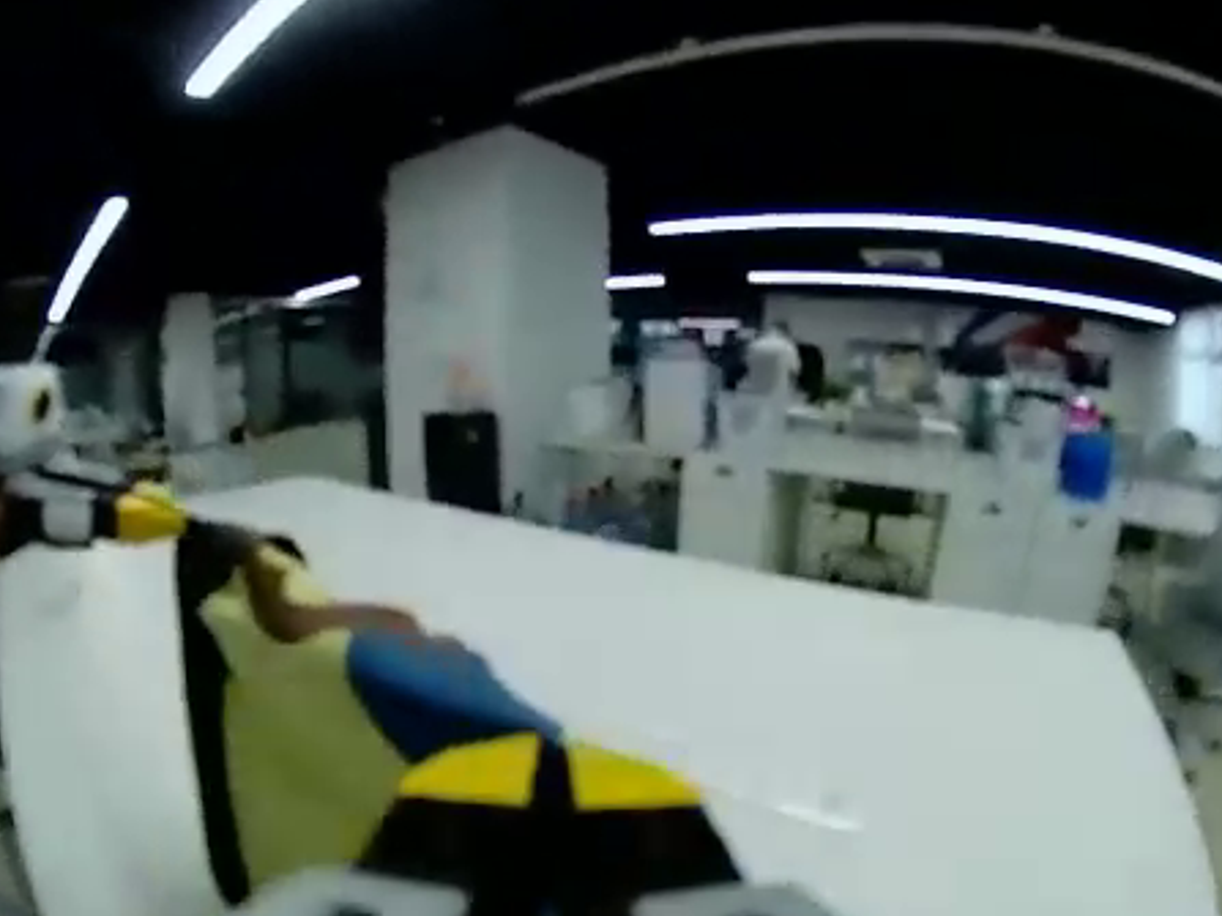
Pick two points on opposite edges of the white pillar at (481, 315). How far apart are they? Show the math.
True span ≈ 137.1 cm
Endpoints: (386, 315), (608, 315)
Span in pixels = 608 - 386 = 222 px
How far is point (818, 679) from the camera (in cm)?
67.4
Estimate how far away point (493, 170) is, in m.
2.78
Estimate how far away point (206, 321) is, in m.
5.19
